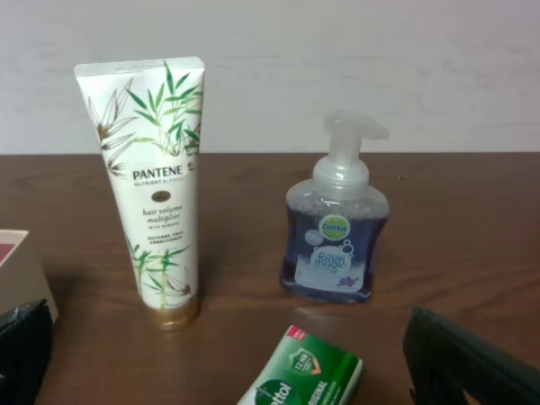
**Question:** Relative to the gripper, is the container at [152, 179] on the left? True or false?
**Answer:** True

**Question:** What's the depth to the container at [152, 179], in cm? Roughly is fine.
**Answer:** 24 cm

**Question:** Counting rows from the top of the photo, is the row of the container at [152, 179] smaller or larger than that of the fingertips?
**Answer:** Smaller

